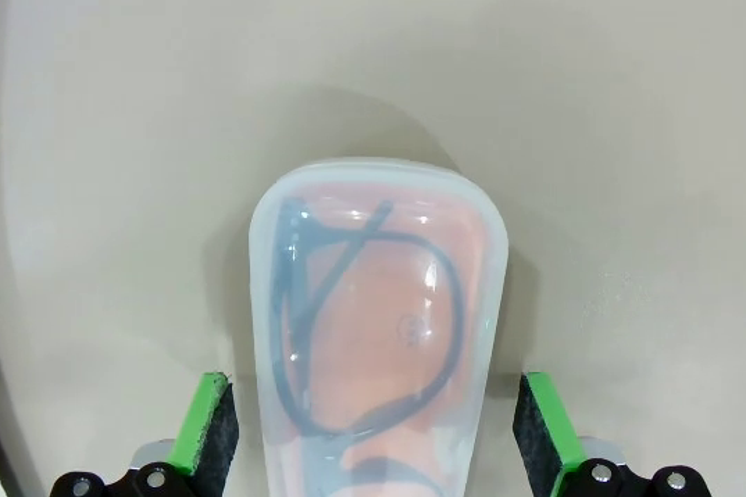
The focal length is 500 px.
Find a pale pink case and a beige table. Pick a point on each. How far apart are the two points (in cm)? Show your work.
Pale pink case: pixel (378, 335), depth ≈ 13.6 cm
Beige table: pixel (632, 125), depth ≈ 12.8 cm
Gap in the image plane ≈ 9.2 cm
Depth gap = 13.6 − 12.8 = 0.8 cm
Total distance = √(gap in the image plane² + depth gap²) = √(9.2² + 0.8²) = 9.2 cm
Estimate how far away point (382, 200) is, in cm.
12.3
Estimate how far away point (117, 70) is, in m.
0.119
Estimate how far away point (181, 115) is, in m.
0.125
